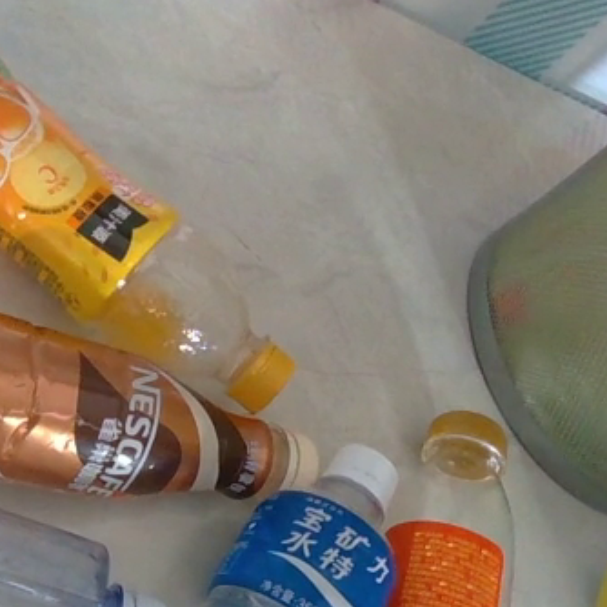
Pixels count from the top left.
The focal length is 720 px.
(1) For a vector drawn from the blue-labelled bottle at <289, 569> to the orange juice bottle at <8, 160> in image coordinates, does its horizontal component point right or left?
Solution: left
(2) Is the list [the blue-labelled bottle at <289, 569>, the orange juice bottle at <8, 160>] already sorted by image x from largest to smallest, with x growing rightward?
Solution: yes
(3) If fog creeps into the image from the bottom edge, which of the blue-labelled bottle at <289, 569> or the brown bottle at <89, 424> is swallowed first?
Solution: the blue-labelled bottle
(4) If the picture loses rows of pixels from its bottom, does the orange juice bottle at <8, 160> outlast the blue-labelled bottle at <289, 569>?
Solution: yes
